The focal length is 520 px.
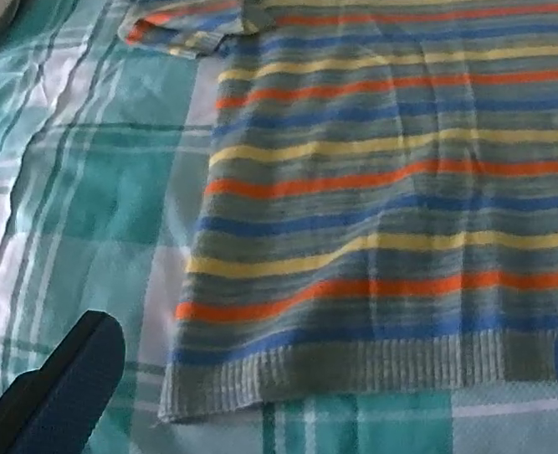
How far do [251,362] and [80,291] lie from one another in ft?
0.43

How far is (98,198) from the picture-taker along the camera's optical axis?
36.8 centimetres

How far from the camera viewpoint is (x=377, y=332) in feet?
0.89

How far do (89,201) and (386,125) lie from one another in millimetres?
223

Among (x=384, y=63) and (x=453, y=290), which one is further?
(x=384, y=63)

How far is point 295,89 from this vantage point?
1.239ft

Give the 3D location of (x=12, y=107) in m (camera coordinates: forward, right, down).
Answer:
(0.449, -0.265, -0.108)

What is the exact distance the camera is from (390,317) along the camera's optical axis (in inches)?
10.79

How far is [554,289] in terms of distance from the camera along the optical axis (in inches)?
10.04

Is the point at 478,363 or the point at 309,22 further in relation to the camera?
the point at 309,22

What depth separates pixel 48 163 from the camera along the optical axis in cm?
39.3

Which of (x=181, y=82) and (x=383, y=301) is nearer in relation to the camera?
(x=383, y=301)

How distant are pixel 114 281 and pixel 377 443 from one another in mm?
193

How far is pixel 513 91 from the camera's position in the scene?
338 mm

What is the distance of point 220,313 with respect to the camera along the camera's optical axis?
301mm

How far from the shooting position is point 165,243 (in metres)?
0.34

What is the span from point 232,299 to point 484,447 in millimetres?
167

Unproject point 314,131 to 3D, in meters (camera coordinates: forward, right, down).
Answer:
(0.352, 0.024, -0.066)

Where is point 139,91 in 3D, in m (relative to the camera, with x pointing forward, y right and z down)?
(0.421, -0.122, -0.113)

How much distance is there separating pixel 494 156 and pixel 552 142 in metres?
0.04

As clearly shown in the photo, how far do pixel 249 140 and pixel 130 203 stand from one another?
3.83 inches
